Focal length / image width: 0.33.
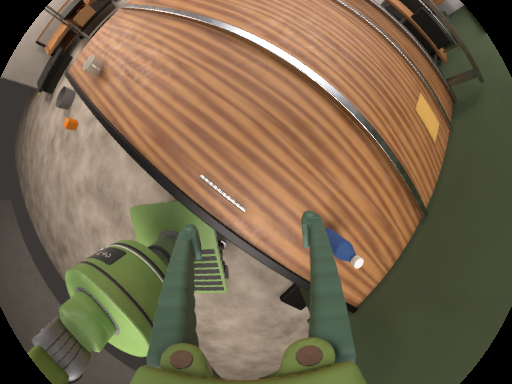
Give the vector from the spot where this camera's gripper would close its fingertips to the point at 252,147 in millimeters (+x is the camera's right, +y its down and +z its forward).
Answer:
(-3, -197, 298)

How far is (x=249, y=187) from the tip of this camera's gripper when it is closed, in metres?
0.319

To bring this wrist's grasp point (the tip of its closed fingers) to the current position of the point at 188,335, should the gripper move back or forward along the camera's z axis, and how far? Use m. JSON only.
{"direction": "back", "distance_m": 0.172}

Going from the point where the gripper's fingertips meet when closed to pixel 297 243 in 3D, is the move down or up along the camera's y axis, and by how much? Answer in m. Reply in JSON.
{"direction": "down", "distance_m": 0.126}

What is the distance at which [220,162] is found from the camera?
0.527 metres

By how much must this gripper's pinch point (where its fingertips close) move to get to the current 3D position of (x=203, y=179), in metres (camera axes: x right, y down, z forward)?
(-0.158, -0.095, 0.288)

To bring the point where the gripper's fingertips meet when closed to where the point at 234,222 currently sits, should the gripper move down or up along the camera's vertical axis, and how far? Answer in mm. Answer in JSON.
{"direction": "down", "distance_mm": 46}

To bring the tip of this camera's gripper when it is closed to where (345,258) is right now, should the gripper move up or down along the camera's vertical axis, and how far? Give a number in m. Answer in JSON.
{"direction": "down", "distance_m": 0.126}

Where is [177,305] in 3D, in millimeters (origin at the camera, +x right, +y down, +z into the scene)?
(-44, 63, 72)

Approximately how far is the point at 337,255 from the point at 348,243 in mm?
47

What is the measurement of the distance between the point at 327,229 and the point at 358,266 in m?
0.206

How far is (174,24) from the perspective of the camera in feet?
1.458

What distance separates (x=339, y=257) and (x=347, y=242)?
49mm

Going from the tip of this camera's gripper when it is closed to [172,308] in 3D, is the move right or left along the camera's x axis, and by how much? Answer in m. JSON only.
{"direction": "left", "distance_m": 0.038}

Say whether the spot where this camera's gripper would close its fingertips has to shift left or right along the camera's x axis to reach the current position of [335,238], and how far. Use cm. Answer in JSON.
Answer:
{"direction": "right", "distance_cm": 25.1}

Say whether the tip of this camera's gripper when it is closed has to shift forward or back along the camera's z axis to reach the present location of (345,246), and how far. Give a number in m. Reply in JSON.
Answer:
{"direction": "forward", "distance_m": 0.183}

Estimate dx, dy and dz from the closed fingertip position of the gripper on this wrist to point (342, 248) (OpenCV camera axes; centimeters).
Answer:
(24.9, 10.3, 18.4)

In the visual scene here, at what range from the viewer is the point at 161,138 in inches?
20.09

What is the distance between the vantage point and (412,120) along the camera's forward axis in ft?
1.724

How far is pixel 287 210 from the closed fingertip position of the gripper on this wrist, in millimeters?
342
